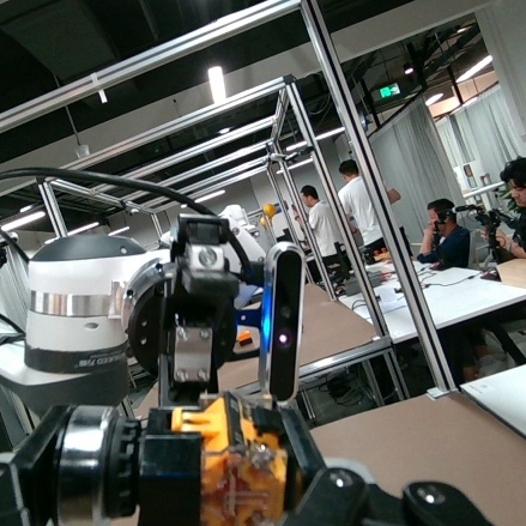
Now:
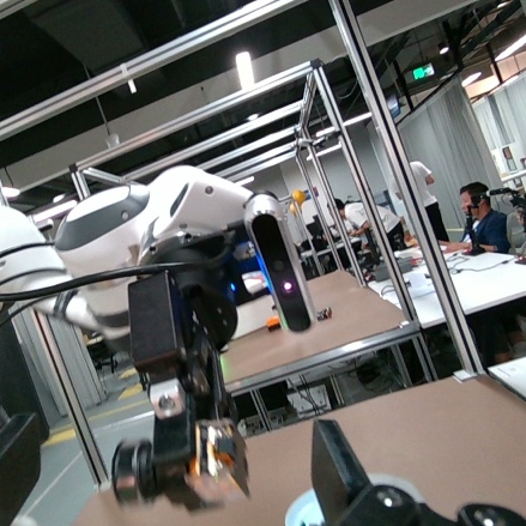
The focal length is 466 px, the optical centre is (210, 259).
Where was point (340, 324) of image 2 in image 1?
[312, 339]
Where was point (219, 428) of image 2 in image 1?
moved
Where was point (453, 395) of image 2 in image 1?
[427, 413]
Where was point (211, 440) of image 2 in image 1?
moved
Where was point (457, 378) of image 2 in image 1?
[430, 395]
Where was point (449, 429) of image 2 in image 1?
[425, 449]
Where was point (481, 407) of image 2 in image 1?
[455, 426]
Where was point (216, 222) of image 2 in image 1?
moved
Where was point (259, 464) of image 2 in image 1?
hidden
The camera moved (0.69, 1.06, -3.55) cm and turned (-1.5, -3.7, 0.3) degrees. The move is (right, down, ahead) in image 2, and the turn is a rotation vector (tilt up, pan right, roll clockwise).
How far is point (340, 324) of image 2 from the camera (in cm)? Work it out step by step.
In image 1: (312, 339)
Lens distortion: small
Corrected for the turn = (312, 339) rotated by (1.5, 3.7, -0.3) degrees = (344, 327)
Disparity in x = 344 - 340 = 4 px, too small to triangulate
Depth ≈ 244.2 cm
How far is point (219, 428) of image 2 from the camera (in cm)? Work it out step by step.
In image 1: it moved, so can't triangulate
Depth ≈ 28.2 cm
